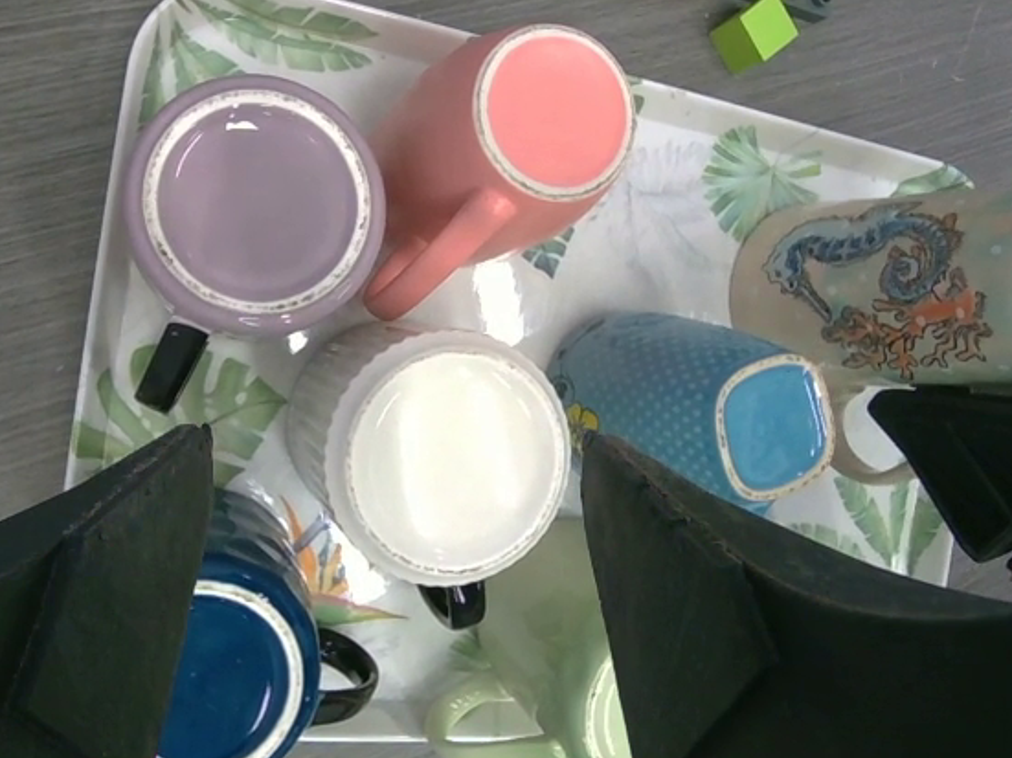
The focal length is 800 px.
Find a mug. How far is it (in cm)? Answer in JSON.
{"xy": [502, 140], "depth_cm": 24.9}
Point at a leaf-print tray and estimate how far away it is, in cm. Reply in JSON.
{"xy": [730, 162], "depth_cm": 39.3}
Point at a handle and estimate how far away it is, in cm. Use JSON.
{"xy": [421, 263], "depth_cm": 27.7}
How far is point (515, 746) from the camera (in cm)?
30.4
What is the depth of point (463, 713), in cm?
35.4
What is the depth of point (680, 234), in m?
0.385
